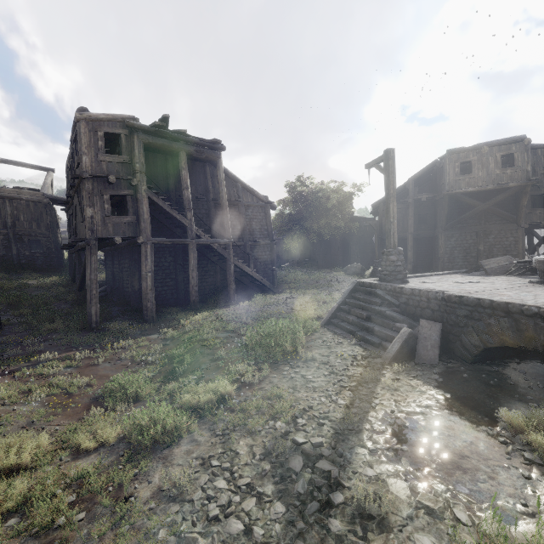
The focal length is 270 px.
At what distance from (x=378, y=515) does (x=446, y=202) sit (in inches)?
886

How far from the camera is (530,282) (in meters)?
8.16

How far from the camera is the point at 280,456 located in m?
3.86

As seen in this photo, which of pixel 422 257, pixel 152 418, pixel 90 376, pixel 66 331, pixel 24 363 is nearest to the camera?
pixel 152 418

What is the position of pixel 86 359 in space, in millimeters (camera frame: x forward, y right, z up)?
(9086, -6204, -2910)

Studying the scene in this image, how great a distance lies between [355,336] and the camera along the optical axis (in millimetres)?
8539

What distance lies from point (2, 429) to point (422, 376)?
8.56 metres

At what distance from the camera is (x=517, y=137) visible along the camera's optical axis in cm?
1811

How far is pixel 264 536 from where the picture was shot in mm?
2770

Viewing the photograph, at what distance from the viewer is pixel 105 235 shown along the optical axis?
12.3 metres

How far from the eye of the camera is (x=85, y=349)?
984 cm

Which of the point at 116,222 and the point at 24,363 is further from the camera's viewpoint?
the point at 116,222

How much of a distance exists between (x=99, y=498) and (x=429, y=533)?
3.68m

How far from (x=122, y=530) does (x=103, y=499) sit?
27.5 inches

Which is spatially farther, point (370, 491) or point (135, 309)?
point (135, 309)

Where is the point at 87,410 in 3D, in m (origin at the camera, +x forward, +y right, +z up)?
(6.36, -4.30, -3.23)

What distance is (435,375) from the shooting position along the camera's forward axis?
5961mm

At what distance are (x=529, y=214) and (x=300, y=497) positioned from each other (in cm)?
2574

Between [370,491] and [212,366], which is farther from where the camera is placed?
[212,366]

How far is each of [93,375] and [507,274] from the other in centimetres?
1437

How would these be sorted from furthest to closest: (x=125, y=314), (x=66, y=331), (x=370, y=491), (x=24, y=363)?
1. (x=125, y=314)
2. (x=66, y=331)
3. (x=24, y=363)
4. (x=370, y=491)

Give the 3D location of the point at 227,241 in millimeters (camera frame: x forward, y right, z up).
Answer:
(16109, -2643, 1787)

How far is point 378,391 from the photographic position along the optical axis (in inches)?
214
